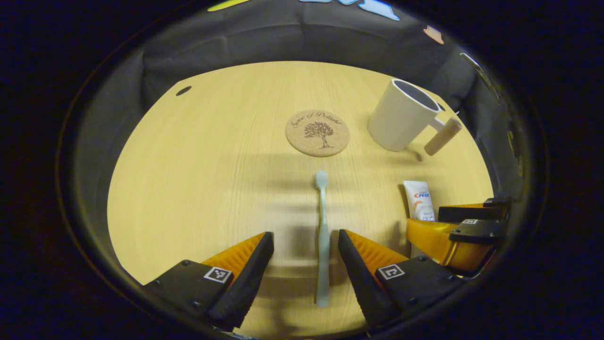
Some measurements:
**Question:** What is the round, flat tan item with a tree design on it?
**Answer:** It looks like a coaster.

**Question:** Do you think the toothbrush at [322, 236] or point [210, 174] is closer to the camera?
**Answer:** The toothbrush at [322, 236].

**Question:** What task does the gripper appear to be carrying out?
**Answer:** It seems to be lining up to pick up a toothbrush from the table.

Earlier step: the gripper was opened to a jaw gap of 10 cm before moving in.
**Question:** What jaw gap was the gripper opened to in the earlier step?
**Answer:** 10 cm

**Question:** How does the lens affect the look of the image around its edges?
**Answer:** It gives a fisheye view, with curved distortion and black corners.

